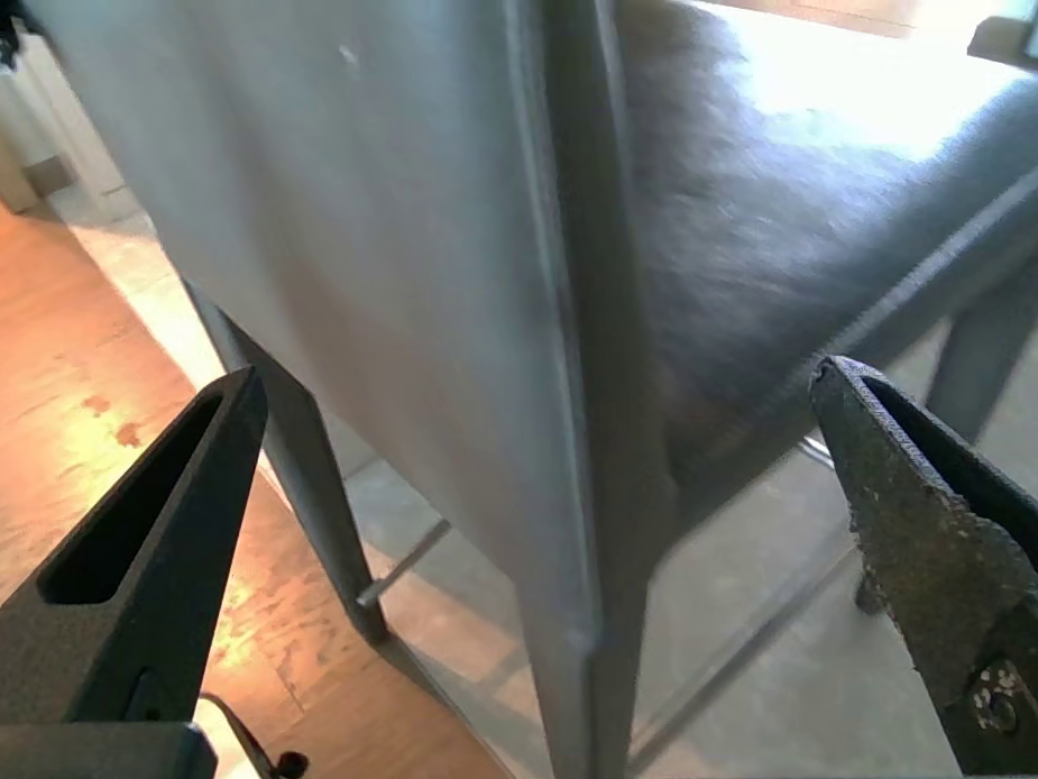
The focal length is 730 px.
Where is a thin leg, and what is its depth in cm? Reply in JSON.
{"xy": [296, 439], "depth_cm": 57.5}
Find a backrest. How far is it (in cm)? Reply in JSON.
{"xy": [380, 186], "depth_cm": 15.6}
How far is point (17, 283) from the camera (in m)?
1.466
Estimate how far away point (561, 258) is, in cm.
13.9
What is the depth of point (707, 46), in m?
0.474
